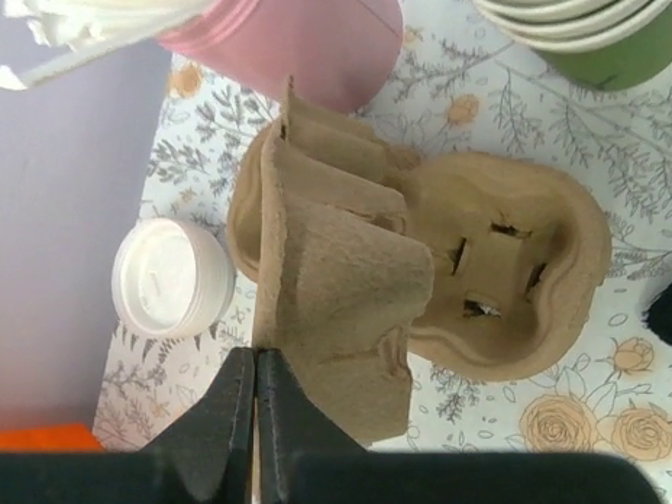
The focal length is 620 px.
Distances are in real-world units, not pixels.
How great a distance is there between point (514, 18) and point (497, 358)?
0.15 metres

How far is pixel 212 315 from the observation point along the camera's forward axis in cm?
46.5

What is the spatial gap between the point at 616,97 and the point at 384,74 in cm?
14.3

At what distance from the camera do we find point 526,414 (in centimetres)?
36.0

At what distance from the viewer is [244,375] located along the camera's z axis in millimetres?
118

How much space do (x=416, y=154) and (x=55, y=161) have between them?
12.23 inches

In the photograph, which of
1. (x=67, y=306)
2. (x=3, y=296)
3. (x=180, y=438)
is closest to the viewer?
(x=180, y=438)

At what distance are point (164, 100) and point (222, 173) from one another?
0.10 m

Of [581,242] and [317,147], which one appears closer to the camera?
[317,147]

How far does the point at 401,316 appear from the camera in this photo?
0.19 m

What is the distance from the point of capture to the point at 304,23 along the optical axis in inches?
13.79

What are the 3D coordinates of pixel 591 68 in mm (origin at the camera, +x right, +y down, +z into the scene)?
(116, -84, 302)

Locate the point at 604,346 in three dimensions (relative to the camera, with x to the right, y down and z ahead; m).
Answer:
(0.141, 0.051, 0.345)

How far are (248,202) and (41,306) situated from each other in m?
0.26

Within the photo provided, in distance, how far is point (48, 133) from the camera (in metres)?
0.50

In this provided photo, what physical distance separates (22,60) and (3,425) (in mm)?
314

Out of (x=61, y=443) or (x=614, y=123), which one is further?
(x=61, y=443)

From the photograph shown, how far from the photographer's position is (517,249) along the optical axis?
341 millimetres

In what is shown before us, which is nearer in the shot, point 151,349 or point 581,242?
point 581,242

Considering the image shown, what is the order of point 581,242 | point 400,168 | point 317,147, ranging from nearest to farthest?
1. point 317,147
2. point 581,242
3. point 400,168

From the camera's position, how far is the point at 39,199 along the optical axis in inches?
20.01

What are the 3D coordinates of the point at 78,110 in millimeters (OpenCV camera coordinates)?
(-224, -123, 524)

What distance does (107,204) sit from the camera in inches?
22.24
